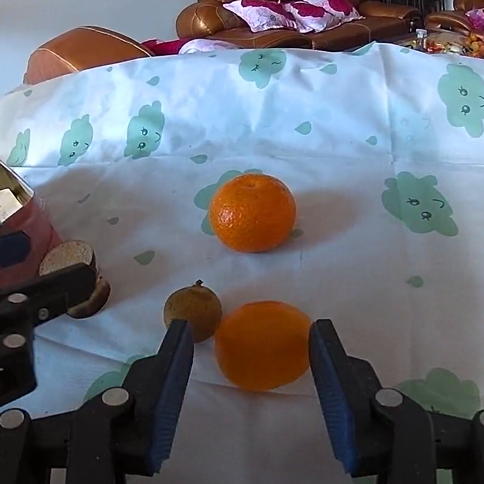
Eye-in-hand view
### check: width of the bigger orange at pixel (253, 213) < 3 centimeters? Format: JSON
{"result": false}

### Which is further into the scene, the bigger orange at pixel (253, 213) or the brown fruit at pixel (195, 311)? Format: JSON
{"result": "bigger orange"}

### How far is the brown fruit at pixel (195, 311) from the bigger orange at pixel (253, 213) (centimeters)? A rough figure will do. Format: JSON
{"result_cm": 6}

